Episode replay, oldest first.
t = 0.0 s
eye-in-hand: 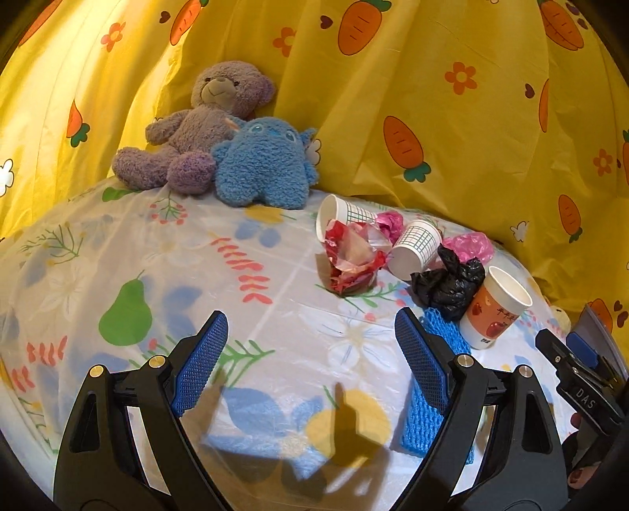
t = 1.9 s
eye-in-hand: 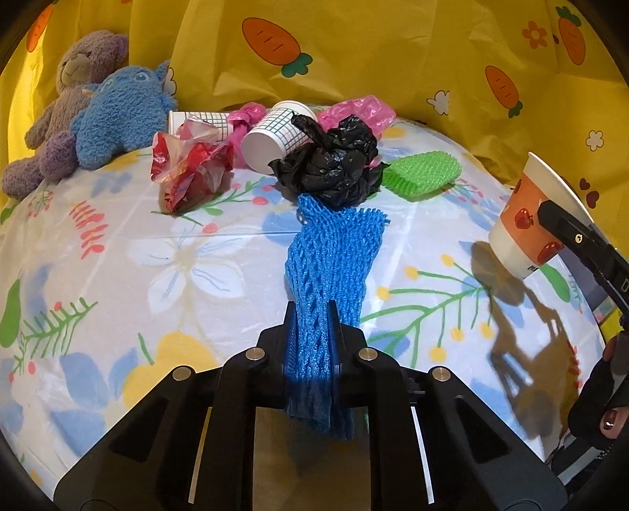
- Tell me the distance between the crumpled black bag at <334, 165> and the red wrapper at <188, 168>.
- roughly 4.5 inches
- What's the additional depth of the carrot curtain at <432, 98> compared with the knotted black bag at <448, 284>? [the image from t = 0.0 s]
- roughly 6.1 inches
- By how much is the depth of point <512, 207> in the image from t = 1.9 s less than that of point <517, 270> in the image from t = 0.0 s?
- 10.1 inches
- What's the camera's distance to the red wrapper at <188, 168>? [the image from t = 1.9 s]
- roughly 6.3 inches
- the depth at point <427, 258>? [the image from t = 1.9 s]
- roughly 6.9 inches
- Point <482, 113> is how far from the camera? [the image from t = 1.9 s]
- roughly 16.1 inches
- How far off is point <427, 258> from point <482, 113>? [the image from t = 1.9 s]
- roughly 21.2 inches
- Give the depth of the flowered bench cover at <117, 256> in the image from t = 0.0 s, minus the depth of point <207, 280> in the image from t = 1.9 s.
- 2.9 inches
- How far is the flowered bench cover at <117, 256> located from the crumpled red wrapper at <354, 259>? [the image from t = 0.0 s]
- roughly 10.8 inches
